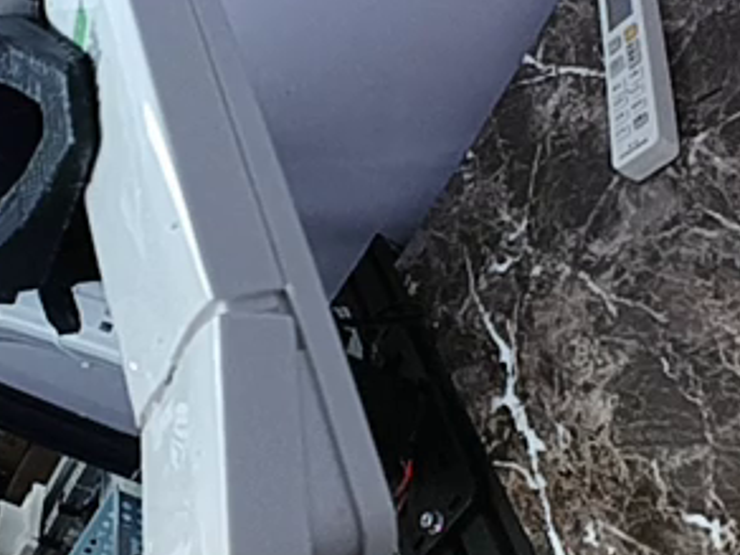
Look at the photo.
Q1. is the camera less than 0.3 metres away from the point at <708, 67>
(Y/N)
A1. N.

Q2. Determine the distance from the point at <300, 67> to the point at <708, 67>. Give it in meters.
A2. 0.309

Q3. the depth at the point at <300, 67> in meters?
A3. 0.635

Q4. How far from the camera would you say the point at <523, 244> is in meters?
A4. 0.544

Q5. is the point at <530, 546> more distant from the lens than the point at <503, 267>
(Y/N)
A5. N.

Q6. How do the point at <269, 6> and the point at <708, 97> compare, which is closer to the camera?
A6. point at <708, 97>

Q7. The point at <503, 267> from the point at <530, 546>, distance in meters?
A7. 0.191

Q8. distance the point at <523, 244> and the point at <269, 6>
Give it in meters.
A8. 0.252

